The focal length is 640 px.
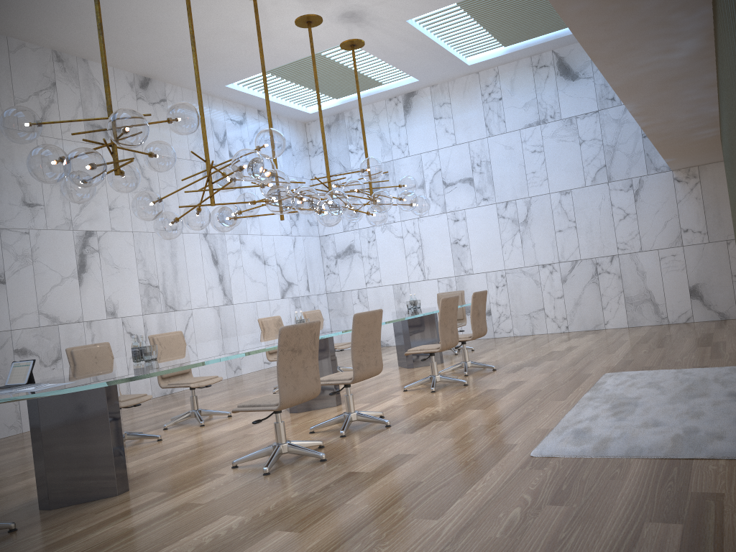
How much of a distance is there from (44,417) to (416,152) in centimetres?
962

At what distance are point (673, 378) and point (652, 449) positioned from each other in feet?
7.68

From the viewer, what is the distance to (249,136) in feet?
40.0

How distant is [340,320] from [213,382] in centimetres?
216

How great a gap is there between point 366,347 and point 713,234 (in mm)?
7383

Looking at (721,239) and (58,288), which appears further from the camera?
(721,239)

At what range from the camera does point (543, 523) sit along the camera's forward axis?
2.91m

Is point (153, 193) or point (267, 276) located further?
point (267, 276)

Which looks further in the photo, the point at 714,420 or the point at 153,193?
the point at 153,193

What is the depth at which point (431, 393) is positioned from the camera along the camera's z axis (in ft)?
22.3

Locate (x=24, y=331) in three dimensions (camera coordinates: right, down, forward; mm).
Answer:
(-4250, 688, 7877)

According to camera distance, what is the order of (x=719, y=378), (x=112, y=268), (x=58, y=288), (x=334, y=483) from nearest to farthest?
(x=334, y=483) → (x=719, y=378) → (x=58, y=288) → (x=112, y=268)

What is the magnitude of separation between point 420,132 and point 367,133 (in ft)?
3.91

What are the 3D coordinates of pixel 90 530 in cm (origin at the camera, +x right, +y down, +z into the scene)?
(-160, 146, 366)

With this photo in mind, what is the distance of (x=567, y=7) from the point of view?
3345 mm

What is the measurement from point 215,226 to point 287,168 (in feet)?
22.1

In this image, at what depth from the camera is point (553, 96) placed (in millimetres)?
11303

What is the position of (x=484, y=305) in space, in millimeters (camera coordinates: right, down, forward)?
(1464, 367, 8040)

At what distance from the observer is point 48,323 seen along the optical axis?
8168 mm

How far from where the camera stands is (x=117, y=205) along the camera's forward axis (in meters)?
9.33

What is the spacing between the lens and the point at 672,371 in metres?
6.22

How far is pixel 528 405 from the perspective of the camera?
553 cm

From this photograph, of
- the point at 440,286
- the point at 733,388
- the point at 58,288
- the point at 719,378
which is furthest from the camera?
the point at 440,286
